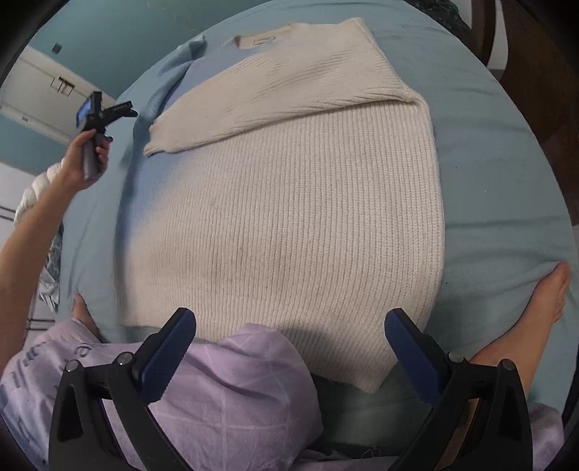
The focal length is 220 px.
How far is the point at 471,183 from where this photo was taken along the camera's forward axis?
203mm

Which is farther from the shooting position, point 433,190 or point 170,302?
point 170,302

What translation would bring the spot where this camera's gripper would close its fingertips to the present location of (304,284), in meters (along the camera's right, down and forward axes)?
(0.012, 0.008, 0.111)

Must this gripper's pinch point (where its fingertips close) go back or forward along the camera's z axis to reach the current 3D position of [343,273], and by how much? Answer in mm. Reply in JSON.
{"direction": "forward", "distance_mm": 100}

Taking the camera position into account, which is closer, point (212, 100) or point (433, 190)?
point (433, 190)

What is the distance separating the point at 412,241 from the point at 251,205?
19.3cm

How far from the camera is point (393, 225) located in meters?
0.220

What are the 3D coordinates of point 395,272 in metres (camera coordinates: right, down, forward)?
(0.108, 0.029, 0.214)

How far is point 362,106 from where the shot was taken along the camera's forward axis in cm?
24.9

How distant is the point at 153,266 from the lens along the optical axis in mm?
300

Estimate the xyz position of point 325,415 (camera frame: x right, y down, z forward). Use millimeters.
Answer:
(42, 217, 219)

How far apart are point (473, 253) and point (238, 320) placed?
29.4cm

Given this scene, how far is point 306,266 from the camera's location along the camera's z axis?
0.792 feet

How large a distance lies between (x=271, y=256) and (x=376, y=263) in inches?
4.62

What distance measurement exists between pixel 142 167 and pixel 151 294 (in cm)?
24.8

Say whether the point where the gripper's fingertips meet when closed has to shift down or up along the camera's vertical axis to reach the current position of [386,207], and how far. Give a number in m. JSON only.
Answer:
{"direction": "up", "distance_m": 0.077}

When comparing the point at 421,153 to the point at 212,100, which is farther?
the point at 212,100

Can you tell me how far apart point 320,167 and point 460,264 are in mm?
202

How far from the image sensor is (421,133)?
0.720 ft

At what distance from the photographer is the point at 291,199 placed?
10.11 inches

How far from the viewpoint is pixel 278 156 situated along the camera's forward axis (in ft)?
0.886

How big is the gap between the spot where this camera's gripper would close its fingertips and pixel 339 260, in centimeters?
11.5

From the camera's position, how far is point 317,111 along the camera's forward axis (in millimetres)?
261

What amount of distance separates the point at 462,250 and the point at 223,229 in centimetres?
29.2

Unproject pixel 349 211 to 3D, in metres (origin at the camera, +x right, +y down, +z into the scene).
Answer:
(0.063, -0.036, 0.237)
